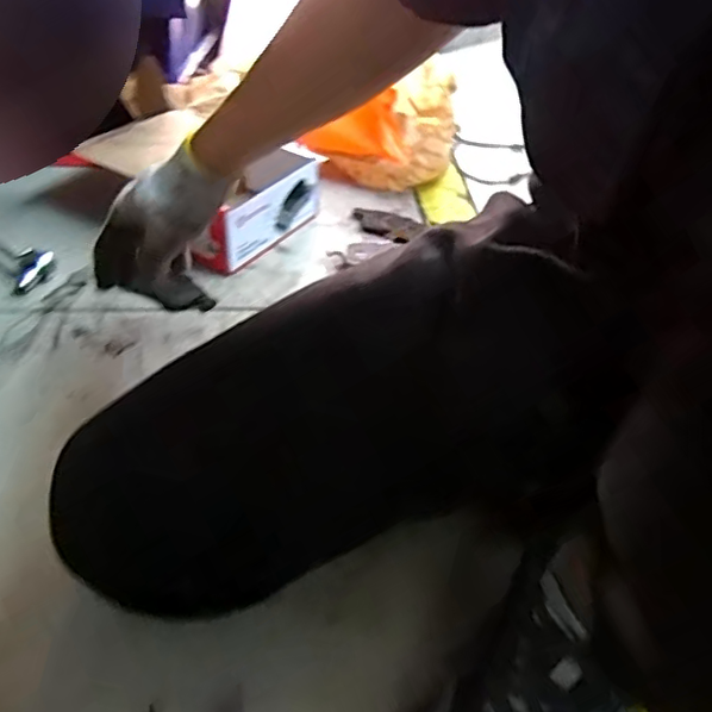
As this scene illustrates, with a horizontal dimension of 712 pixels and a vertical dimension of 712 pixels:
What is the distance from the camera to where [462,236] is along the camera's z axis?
1.315 feet

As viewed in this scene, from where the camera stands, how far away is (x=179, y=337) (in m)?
0.663

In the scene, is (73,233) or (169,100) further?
(169,100)

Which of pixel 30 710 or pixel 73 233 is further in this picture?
pixel 73 233

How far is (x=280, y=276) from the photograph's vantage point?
74.8cm

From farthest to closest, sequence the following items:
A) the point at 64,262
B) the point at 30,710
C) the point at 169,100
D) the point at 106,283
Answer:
1. the point at 169,100
2. the point at 64,262
3. the point at 106,283
4. the point at 30,710

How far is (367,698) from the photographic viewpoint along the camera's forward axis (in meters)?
0.422

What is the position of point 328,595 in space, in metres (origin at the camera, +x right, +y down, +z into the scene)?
(-0.019, 0.163, 0.461)

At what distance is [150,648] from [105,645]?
28 mm

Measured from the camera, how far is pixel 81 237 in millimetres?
783

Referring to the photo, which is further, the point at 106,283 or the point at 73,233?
the point at 73,233

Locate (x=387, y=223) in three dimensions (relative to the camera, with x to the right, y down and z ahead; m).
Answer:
(0.039, -0.168, 0.832)

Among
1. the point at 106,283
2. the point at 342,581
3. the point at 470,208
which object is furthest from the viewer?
the point at 470,208

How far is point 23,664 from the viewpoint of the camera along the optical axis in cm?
41.3

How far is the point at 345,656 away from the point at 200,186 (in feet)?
1.185

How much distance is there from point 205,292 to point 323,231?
0.596 feet

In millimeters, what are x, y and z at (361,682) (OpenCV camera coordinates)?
(3, 205, 428)

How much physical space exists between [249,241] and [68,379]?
25.2 centimetres

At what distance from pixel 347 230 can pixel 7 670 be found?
22.65 inches

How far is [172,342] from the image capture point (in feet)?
2.146

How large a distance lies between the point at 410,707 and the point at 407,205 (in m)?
0.630

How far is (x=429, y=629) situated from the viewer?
0.445m

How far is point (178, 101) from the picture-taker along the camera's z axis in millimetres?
990
